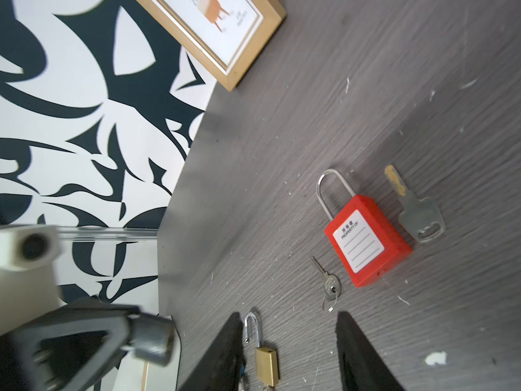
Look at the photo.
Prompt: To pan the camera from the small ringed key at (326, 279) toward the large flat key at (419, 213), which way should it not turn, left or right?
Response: left

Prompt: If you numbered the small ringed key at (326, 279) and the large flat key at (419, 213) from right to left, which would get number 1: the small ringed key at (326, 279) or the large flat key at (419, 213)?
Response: the large flat key

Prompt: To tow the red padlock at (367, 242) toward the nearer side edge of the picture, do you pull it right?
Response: yes

